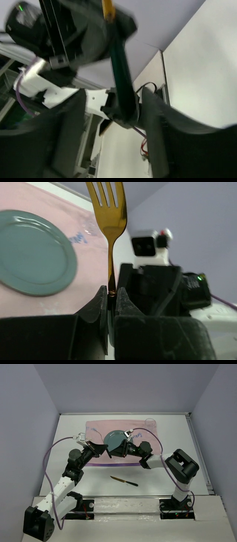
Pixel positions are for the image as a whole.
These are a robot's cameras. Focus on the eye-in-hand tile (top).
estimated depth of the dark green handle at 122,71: 5.2 inches
